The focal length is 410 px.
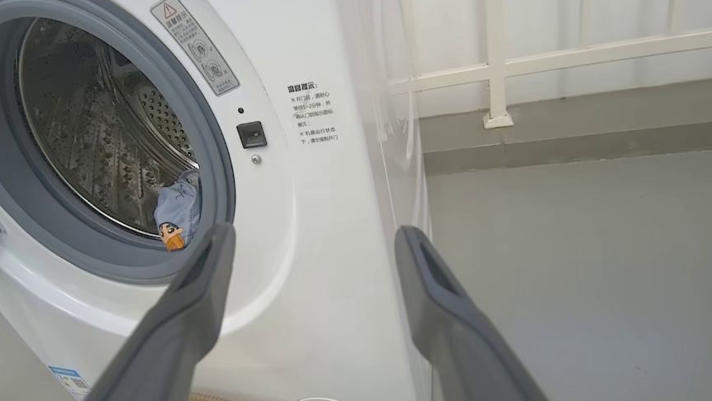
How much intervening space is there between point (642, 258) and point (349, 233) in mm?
642

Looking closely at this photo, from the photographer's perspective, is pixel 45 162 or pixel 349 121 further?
pixel 45 162

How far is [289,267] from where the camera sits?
37.3 centimetres

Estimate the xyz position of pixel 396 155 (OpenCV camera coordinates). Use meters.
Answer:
(0.041, -0.045, 0.419)

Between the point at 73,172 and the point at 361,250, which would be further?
the point at 73,172

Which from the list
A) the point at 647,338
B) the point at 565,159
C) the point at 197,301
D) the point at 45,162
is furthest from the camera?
the point at 565,159

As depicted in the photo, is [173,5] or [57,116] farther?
[57,116]

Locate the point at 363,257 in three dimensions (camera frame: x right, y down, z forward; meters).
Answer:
(0.006, 0.048, 0.352)

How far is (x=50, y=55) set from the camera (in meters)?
0.477

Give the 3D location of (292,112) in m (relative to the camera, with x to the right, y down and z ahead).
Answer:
(-0.046, -0.064, 0.289)

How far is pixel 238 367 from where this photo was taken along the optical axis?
469mm

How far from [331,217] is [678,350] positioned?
0.546 meters

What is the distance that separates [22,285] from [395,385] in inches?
18.68

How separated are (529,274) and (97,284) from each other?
0.688 m

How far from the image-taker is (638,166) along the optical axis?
3.231ft

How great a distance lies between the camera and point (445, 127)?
1.140 meters

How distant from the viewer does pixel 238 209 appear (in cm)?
37.1

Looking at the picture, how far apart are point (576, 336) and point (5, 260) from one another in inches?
31.21

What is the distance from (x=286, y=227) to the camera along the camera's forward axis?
36.6cm

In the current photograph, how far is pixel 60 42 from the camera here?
494 mm

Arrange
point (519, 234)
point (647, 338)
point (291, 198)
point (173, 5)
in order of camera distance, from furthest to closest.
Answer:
point (519, 234), point (647, 338), point (291, 198), point (173, 5)

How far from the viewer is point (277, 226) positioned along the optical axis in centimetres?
37.0

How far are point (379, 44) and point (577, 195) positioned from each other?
2.450 feet
